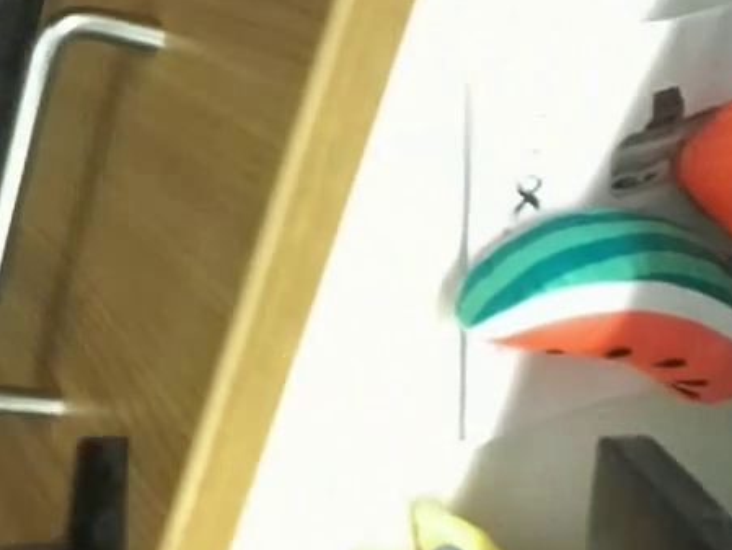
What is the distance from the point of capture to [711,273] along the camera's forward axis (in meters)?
0.433

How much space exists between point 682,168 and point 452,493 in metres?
0.139

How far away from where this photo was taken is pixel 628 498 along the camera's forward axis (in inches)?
6.42

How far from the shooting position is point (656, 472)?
0.519 feet

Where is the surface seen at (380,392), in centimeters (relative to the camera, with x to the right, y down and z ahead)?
(0.4, 4.0, 41.5)

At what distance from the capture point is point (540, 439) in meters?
0.457

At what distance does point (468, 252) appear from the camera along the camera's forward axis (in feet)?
1.357

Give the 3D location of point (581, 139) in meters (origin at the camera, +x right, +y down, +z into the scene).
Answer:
(0.069, -0.044, 0.421)

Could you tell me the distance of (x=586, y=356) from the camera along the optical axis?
0.444 metres

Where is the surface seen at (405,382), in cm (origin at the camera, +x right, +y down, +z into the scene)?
(1.2, 3.7, 41.8)

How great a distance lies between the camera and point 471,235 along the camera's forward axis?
1.348 feet

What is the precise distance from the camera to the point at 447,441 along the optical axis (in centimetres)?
43.7

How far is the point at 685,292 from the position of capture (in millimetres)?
425
